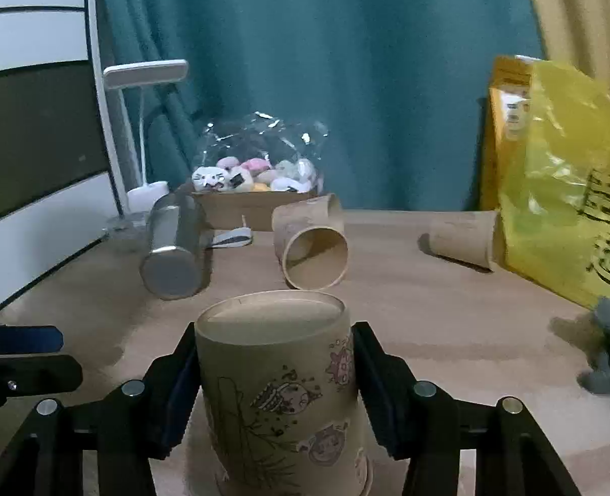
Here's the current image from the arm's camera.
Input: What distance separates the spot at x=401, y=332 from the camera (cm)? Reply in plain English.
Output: The camera sees the spot at x=401, y=332 at a depth of 25.6cm.
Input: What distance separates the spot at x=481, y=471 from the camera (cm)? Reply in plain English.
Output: The camera sees the spot at x=481, y=471 at a depth of 5.8cm.
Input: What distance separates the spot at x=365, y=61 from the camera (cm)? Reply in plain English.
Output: The camera sees the spot at x=365, y=61 at a depth of 44.7cm.
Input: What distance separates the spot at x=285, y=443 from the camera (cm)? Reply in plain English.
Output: The camera sees the spot at x=285, y=443 at a depth of 7.9cm.
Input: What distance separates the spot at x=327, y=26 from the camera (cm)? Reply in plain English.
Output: The camera sees the spot at x=327, y=26 at a depth of 43.0cm.
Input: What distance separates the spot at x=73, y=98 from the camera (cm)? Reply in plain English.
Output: The camera sees the spot at x=73, y=98 at a depth of 41.1cm.
